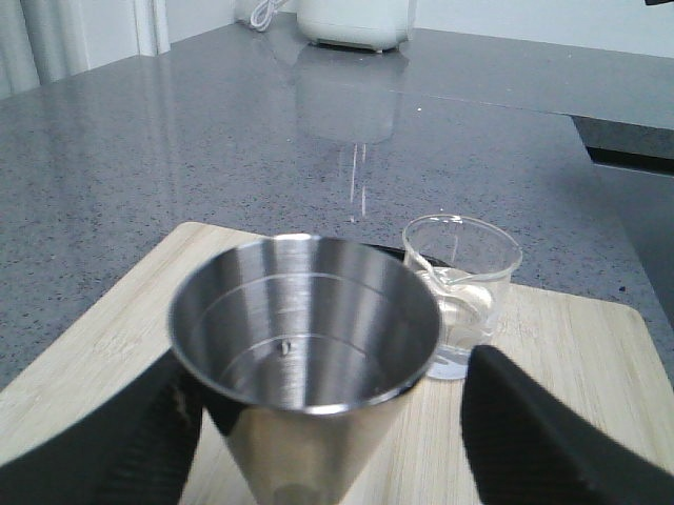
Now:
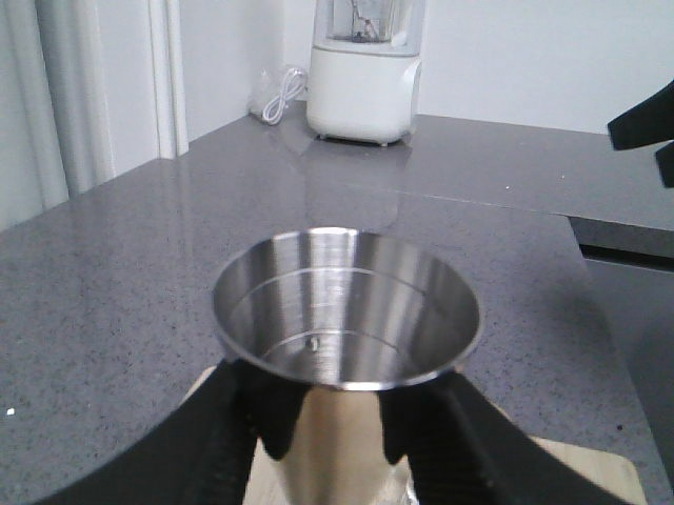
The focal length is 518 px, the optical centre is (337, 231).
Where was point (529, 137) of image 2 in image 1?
[532, 51]
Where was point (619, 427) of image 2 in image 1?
[622, 289]
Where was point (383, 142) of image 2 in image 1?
[379, 49]
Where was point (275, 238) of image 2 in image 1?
moved
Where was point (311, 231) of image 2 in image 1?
moved
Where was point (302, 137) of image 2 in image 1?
[292, 43]
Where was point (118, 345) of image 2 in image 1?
[87, 208]
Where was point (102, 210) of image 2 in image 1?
[75, 97]
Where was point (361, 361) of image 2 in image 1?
moved
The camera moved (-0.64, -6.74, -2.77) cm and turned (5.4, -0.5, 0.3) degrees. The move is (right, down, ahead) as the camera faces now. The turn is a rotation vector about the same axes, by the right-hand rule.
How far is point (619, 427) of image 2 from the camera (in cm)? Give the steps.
Match in image 1: (622, 289)
Lens distortion: small
Without the rotation = (622, 289) rotated by (-5.4, 0.5, -0.3) degrees = (633, 338)
Disparity in y = 338 − 427 = -89 px
Pixels from centre = 338 − 231 = 107 px
Depth = (focal length × move down − pixels from centre × move ahead) ÷ disparity = (518 × (-6.74) − 107 × (-2.77)) ÷ (-89) = (-3491.32 − (-296.39)) ÷ (-89) = -3194.93 ÷ (-89) = 35.9 cm
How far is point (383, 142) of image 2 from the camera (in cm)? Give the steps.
Match in image 1: (379, 49)
Lens distortion: small
Without the rotation = (379, 49) rotated by (-5.4, 0.5, -0.3) degrees = (382, 102)
Disparity in y = 102 − 142 = -40 px
Pixels from centre = 102 − 231 = -129 px
Depth = (focal length × move down − pixels from centre × move ahead) ÷ disparity = (518 × (-6.74) − (-129) × (-2.77)) ÷ (-40) = (-3491.32 − 357.33) ÷ (-40) = -3848.65 ÷ (-40) = 96.2 cm
